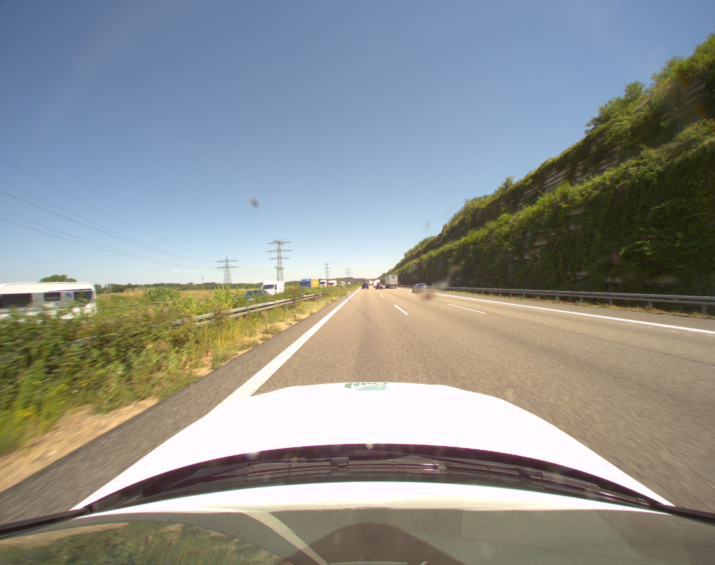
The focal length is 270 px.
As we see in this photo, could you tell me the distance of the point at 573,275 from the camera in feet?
68.5

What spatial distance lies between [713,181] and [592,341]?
14.4m

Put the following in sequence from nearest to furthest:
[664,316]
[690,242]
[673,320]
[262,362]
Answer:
[262,362], [673,320], [664,316], [690,242]

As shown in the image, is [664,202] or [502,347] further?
[664,202]

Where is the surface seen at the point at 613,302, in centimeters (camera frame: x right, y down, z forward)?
(1534, 132, 1633)

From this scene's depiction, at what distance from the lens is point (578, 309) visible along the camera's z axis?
44.1 ft

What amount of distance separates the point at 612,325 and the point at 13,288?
26539 millimetres

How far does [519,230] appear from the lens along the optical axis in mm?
29472

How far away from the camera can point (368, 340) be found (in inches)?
282

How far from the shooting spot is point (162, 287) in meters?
34.3

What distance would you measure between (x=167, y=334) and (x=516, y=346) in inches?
303

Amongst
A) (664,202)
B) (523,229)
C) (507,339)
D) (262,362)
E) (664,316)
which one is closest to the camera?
(262,362)

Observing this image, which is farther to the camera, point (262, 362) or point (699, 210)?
point (699, 210)

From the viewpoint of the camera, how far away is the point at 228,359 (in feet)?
18.4

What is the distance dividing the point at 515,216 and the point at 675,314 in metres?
23.5

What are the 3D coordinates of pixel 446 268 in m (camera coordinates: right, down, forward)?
(17.21, -2.60, 54.78)

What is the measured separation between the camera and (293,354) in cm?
586

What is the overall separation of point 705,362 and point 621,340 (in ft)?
6.29

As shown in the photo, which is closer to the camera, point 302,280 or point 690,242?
point 690,242

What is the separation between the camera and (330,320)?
11.1m

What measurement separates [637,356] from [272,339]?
829 centimetres

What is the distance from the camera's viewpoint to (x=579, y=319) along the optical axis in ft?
33.7

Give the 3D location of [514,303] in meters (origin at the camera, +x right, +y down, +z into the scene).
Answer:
(10.26, 1.48, 18.09)
